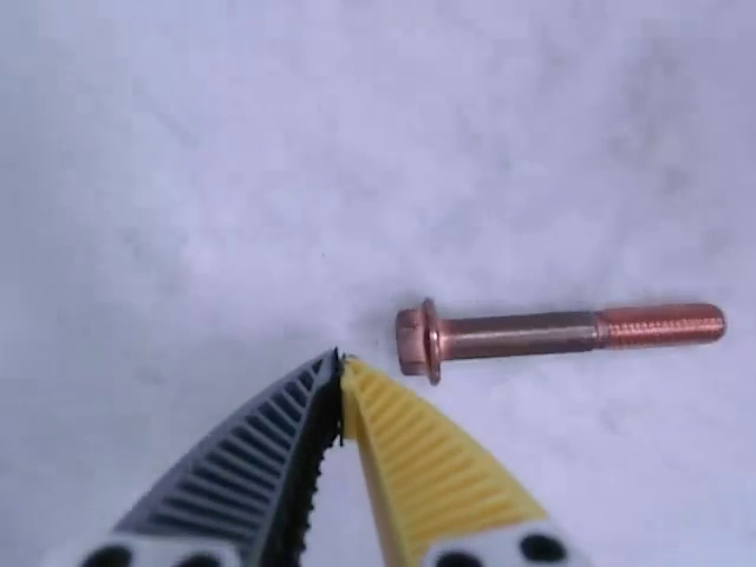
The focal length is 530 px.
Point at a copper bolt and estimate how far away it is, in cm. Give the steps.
Pixel: (555, 334)
Edge pixels: (397, 341), (674, 345)
Size in pixels = √((674 − 397)² + (345 − 341)²) = 277 px
Real size ≈ 6.6 cm
Depth = focal length × real size / size in pixels = 530 × 6.6 / 277 = 12.6 cm
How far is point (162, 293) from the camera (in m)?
0.14
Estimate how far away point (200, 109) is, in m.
0.12
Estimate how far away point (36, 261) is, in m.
0.14
